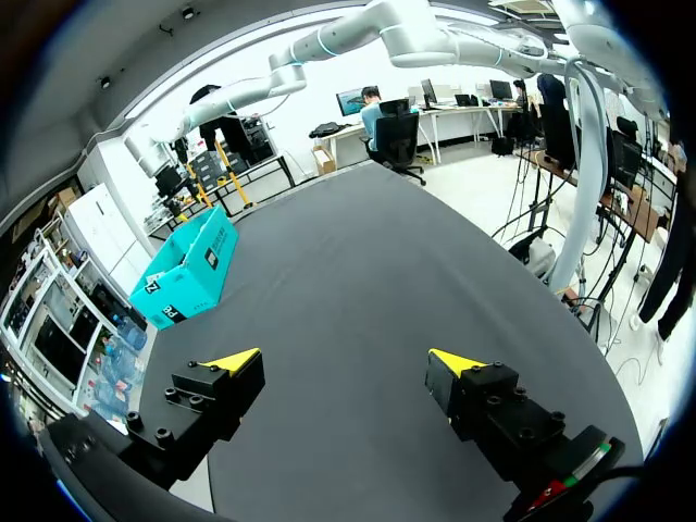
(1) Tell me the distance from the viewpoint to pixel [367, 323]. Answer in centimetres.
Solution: 38.4
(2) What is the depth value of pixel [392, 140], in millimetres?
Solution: 2006
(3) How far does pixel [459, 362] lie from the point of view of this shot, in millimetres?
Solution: 87
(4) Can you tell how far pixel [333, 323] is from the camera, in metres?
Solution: 0.405
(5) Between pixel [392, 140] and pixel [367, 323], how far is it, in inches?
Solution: 84.6
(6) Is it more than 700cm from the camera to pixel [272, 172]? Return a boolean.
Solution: False
